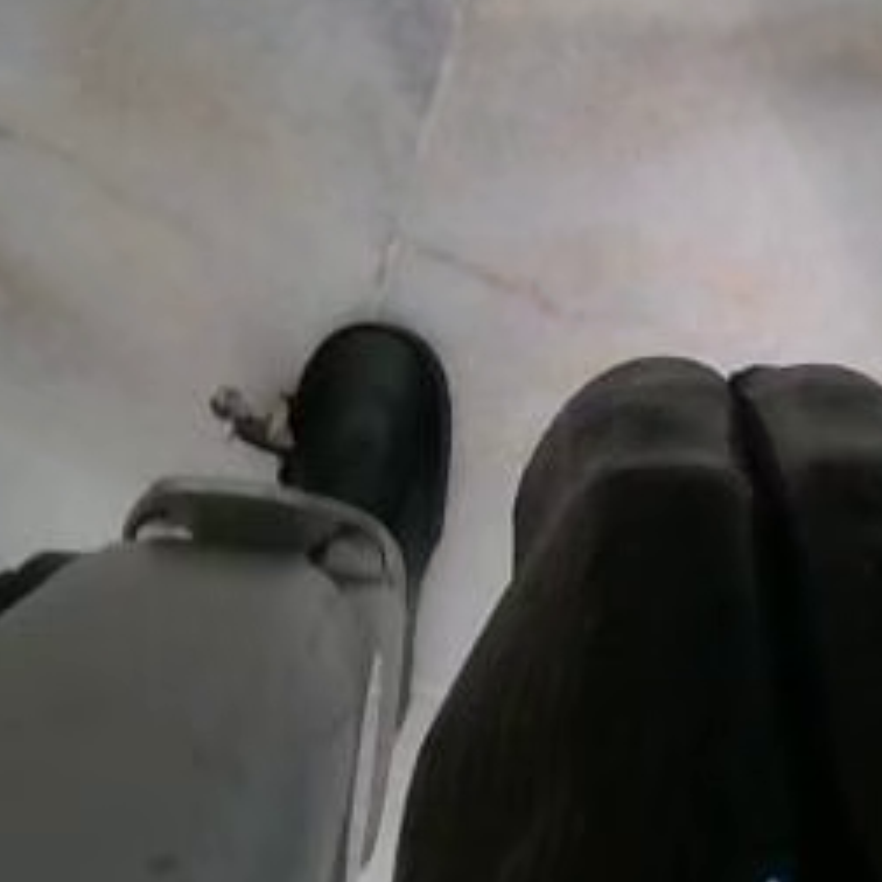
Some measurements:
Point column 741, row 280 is 0 mm above the floor.
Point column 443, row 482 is 16 mm above the floor.
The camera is 640 mm above the floor.
